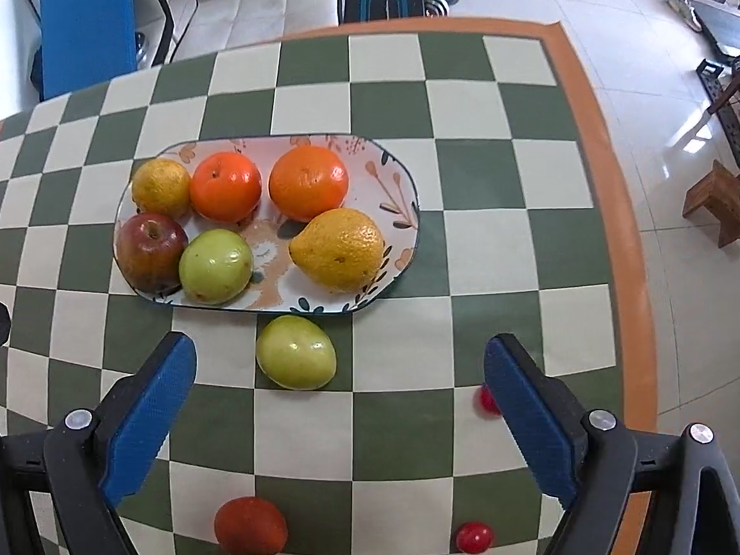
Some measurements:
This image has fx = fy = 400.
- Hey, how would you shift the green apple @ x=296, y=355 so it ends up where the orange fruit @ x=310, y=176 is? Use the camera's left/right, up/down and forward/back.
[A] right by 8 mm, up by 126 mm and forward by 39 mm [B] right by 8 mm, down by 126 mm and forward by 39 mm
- A
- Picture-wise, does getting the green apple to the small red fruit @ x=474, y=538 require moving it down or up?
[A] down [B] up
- A
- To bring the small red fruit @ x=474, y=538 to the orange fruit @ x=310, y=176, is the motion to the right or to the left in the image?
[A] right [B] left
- B
